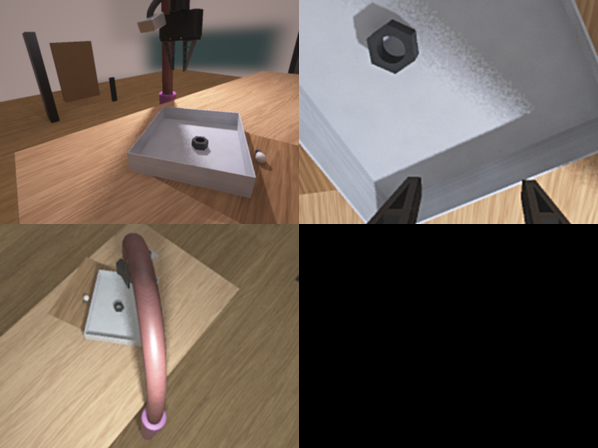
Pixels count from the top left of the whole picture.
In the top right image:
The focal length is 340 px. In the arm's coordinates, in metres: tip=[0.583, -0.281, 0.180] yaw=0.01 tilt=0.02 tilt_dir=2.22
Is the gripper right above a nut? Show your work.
Nut: at (386, 57)
Where the gripper would land: (477, 34)
Offset right in the picture ≈ -0.080 m
Offset up in the picture ≈ -0.019 m
Picture right, in the arm's axes = (cos(yaw), sin(yaw)) = (cos(0.01), sin(0.01)) = (1.000, 0.010)
Picture up, in the arm's axes = (-sin(yaw), cos(yaw)) = (-0.010, 1.000)
Move = offset right × picture right + offset up × picture up = -0.080 × (1.000, 0.010) + (-0.019) × (-0.010, 1.000) = (-0.080, -0.020) m
Goal = tip + move = (0.583, -0.281) + (-0.080, -0.020) = (0.503, -0.301) m
Distance to move = √((-0.080)² + (-0.020)²) = 0.082 m
Lined up (within 0.02 m)? 0.082 ≥ 0.02, so no
